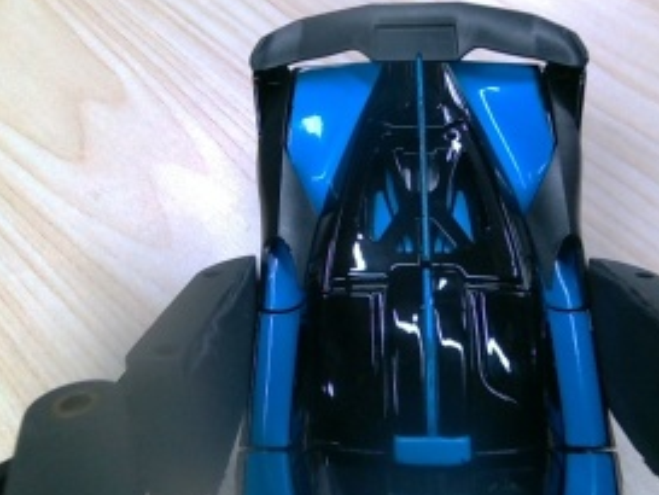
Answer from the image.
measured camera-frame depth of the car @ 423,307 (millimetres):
78
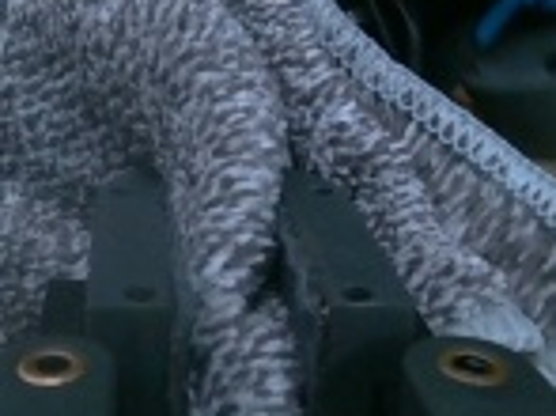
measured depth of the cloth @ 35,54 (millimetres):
102
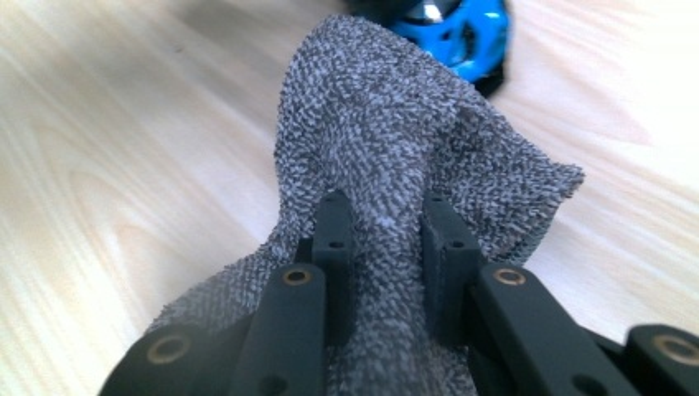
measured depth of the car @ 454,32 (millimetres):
146
